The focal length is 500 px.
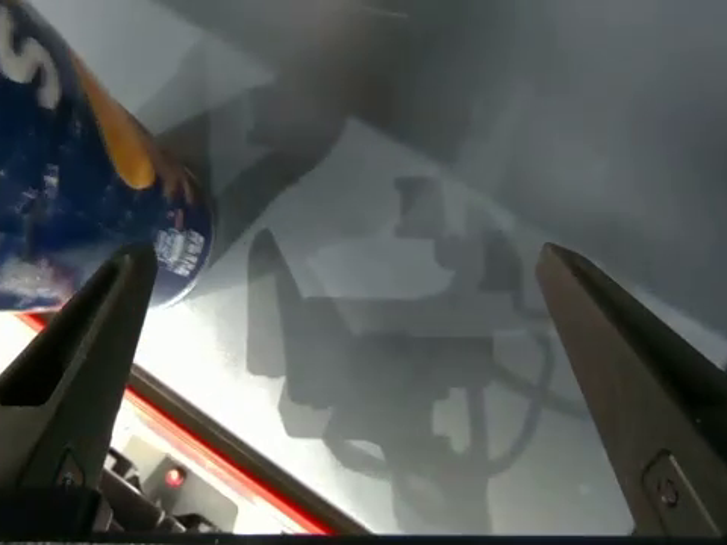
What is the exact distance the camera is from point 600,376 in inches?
4.01

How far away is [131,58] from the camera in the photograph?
0.721 ft

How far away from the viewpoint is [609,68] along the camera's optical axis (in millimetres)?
237

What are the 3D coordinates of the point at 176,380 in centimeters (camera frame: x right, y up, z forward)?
(-7.8, -4.5, 20.1)

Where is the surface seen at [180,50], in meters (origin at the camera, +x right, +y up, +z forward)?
(-0.086, 0.105, 0.224)

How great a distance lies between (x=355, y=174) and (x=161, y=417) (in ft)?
0.440

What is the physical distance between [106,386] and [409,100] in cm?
19.0

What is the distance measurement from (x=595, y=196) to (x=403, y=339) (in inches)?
4.24

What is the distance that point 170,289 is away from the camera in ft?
0.608

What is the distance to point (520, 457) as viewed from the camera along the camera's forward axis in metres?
0.204

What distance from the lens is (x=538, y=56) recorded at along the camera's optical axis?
23.9 centimetres

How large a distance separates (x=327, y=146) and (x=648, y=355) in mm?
166

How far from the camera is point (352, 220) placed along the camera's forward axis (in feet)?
0.721

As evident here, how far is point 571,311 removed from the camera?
113 millimetres

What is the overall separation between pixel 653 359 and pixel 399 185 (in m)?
0.148

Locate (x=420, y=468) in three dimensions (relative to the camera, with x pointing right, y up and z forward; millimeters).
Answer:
(22, -78, 201)

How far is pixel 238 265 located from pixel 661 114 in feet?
0.657

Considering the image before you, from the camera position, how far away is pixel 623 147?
233 mm
